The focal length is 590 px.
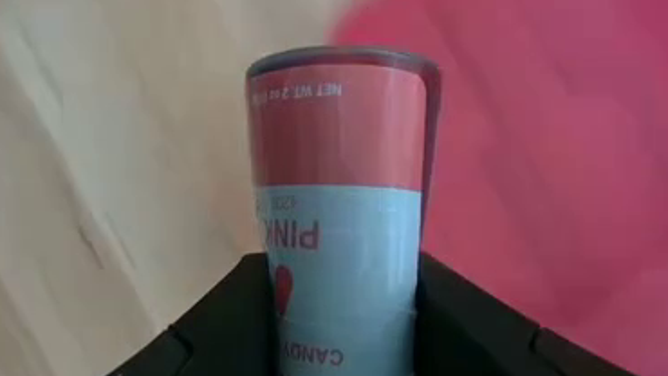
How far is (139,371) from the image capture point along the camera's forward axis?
0.063 m

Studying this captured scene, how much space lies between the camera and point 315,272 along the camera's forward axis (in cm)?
8.7

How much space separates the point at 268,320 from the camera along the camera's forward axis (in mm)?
94

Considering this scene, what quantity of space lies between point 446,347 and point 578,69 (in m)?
0.253

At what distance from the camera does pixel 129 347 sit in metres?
0.244

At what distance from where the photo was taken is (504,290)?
0.922ft

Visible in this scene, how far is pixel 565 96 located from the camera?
0.295 m

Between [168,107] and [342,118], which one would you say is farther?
[168,107]

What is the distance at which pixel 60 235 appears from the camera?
0.240m

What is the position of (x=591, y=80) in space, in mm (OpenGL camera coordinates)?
(126, 53, -298)

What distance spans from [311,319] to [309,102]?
3.2 cm

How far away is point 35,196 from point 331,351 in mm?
199

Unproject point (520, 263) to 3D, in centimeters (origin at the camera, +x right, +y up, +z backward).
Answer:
(8.7, -3.5, -28.4)

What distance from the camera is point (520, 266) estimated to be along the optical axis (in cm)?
28.4

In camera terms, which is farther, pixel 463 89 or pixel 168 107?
pixel 463 89

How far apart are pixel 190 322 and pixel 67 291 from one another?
0.190m

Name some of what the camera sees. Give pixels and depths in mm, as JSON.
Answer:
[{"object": "red-and-white labelled bottle", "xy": [340, 190], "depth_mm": 86}]

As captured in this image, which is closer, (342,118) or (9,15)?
(342,118)
